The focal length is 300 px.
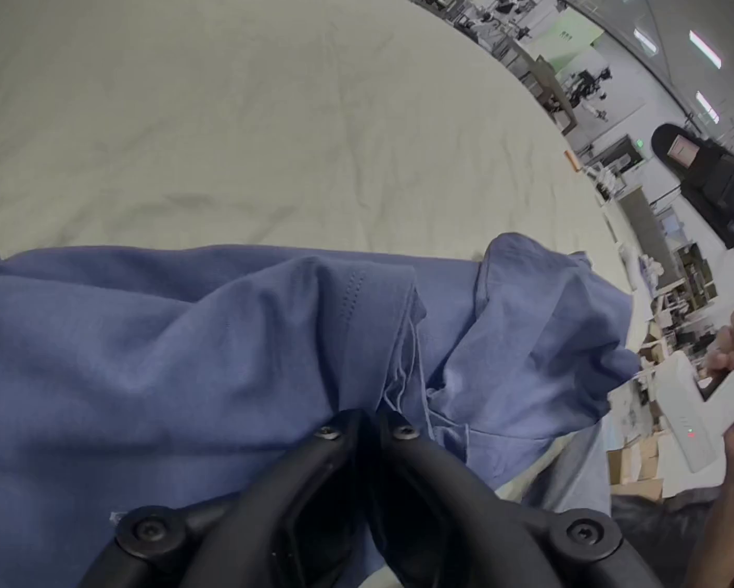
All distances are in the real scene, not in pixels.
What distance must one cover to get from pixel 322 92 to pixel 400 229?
0.12 m

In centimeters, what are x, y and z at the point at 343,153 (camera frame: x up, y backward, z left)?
(8.9, -17.4, 1.6)

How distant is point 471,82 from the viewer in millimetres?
410

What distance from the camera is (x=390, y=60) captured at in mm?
271

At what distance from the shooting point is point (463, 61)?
0.47 metres

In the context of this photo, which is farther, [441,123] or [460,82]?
[460,82]

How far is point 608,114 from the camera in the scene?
276.4 cm

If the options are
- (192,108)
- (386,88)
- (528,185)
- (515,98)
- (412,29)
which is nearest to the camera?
(192,108)

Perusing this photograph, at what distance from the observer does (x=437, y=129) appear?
251 mm

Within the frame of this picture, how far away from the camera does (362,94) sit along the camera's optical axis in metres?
0.21

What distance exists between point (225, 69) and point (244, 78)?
18 millimetres

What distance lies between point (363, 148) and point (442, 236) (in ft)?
0.27

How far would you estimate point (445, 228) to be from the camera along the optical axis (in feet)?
0.65

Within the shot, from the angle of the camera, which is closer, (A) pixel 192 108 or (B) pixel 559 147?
(A) pixel 192 108

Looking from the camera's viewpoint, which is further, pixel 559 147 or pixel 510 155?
pixel 559 147

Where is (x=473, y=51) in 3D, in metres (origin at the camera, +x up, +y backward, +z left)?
(0.701, -0.626, -0.306)

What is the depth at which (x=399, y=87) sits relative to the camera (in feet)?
0.82

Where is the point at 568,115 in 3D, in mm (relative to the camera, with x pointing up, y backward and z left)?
(1577, -1900, -1802)

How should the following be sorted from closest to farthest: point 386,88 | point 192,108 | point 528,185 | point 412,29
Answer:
1. point 192,108
2. point 386,88
3. point 528,185
4. point 412,29

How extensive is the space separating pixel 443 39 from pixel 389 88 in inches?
19.64

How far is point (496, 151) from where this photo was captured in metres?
0.31

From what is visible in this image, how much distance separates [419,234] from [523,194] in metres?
0.21

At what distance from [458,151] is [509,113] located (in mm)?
335
